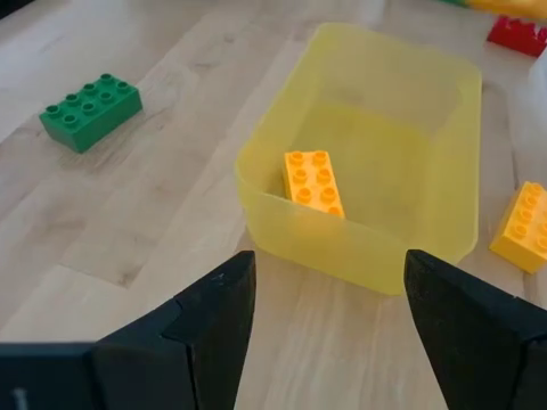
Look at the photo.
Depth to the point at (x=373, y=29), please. Depth: 41.3 centimeters.
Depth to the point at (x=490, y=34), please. Depth: 41.8 centimeters.
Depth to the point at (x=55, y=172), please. Depth: 25.6 centimeters.
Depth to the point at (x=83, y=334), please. Depth: 19.5 centimeters.
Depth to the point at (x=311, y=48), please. Depth: 26.1 centimeters.
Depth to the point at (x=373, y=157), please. Depth: 28.9 centimeters.
